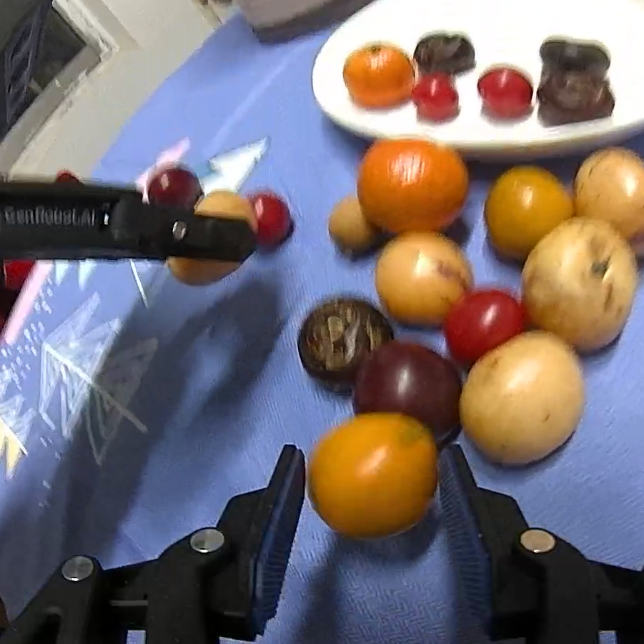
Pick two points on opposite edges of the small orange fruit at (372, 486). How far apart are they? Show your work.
Real size ~ 3.5 cm
Edge pixels: (371, 413), (373, 538)
Size in pixels = sqrt((373 - 371)**2 + (538 - 413)**2) = 125 px
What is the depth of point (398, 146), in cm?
17.1
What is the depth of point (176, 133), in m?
0.38
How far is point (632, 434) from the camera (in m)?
0.14
